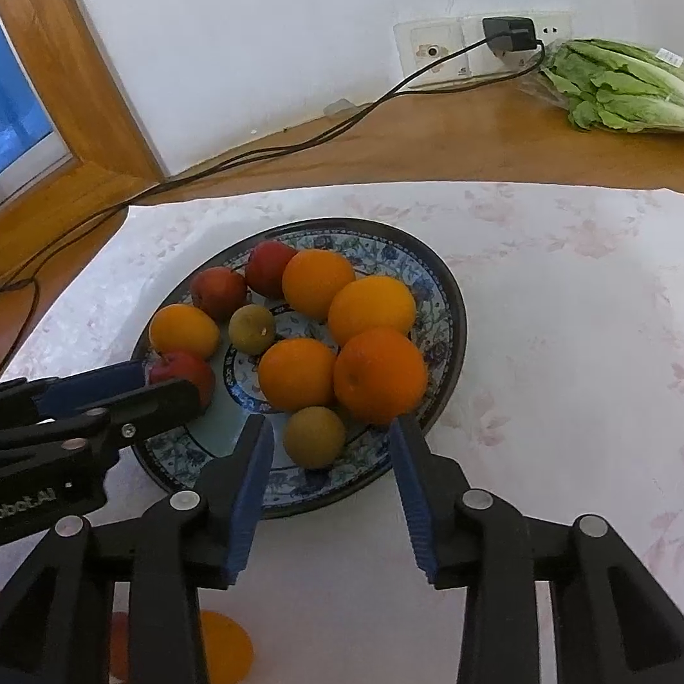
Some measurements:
distance camera to the big plate ... 0.163 m.
the orange at [378, 372] est. width ... 0.033 m.
the wall socket at [424, 40] observed depth ... 0.388 m.
the brownish fruit at [267, 261] distance from viewpoint ... 0.206 m.
